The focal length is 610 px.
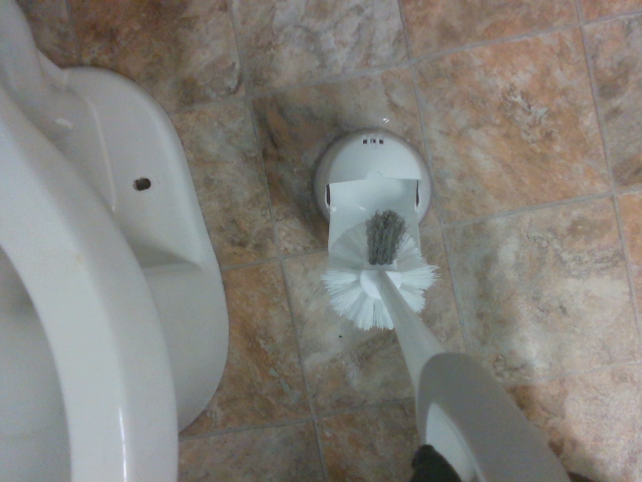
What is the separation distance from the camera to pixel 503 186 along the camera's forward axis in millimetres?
687

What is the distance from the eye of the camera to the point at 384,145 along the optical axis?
1.768 feet

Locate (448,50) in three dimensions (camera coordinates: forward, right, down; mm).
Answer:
(687, 142, -206)

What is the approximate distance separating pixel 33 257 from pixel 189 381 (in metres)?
0.321

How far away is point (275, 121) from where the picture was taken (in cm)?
70.6

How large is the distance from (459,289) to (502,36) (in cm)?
28.6

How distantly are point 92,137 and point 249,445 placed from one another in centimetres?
40.0

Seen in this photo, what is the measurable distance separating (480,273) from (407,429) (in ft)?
0.652

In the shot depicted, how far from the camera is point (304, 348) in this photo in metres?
0.712

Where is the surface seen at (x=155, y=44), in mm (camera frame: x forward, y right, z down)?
(712, -193, -221)

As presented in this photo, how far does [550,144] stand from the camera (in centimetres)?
68.3

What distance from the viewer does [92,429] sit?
1.172 feet

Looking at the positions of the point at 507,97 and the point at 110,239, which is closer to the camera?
the point at 110,239

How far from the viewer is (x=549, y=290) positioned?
2.255ft

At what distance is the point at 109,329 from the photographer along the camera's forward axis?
35.7 cm

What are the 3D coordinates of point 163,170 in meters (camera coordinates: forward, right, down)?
(0.697, -0.181, -0.074)

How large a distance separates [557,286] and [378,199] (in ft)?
0.886

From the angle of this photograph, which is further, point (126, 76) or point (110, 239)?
point (126, 76)

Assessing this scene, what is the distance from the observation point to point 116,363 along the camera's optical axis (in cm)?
35.8

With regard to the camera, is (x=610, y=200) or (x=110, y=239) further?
(x=610, y=200)

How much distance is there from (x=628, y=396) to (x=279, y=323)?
15.76 inches
